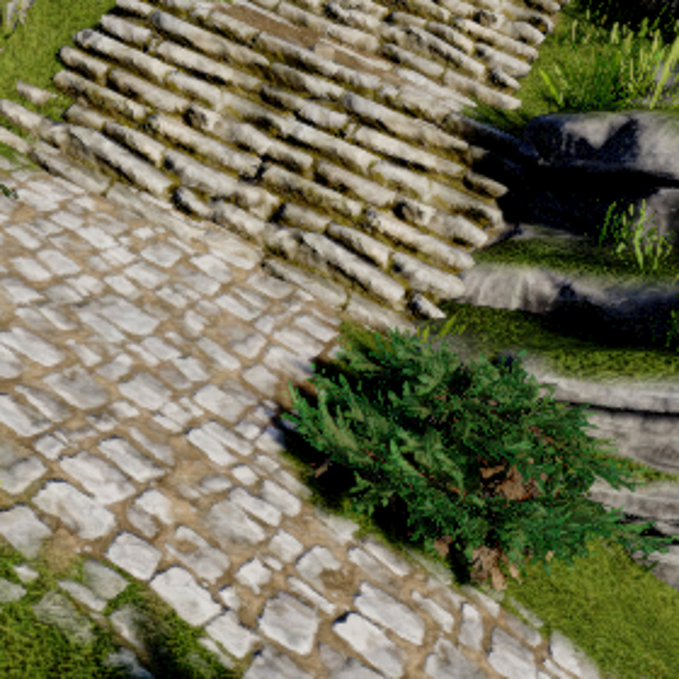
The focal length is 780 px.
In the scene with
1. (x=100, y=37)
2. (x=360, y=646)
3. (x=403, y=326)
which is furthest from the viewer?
(x=100, y=37)

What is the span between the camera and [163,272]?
6.63m

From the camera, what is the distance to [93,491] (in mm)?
3934

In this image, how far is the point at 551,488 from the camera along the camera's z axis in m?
5.46

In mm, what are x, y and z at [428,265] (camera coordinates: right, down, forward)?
(761, -653, 7905)

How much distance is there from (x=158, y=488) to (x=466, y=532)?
190cm

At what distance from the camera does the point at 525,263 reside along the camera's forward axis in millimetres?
7861

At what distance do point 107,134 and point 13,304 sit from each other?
10.6ft

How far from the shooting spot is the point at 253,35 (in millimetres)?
9196

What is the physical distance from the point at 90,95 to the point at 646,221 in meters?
5.33

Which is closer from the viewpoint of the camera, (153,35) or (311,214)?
(311,214)

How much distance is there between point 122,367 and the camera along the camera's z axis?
5.17 m

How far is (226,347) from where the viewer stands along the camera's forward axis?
6127 mm

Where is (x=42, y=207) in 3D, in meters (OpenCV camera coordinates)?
(-2.63, -1.17, 6.69)

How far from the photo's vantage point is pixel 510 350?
263 inches

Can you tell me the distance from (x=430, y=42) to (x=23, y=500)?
8.82 m

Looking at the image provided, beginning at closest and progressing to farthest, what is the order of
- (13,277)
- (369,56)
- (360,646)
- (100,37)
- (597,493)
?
(360,646) → (13,277) → (597,493) → (100,37) → (369,56)

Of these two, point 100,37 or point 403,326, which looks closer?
point 403,326

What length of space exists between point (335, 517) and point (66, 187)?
428cm

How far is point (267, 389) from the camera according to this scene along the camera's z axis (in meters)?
5.93

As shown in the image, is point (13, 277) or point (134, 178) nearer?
point (13, 277)

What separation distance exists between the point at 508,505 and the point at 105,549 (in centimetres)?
285

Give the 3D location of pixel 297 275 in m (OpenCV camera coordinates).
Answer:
(-0.43, -0.55, 7.24)
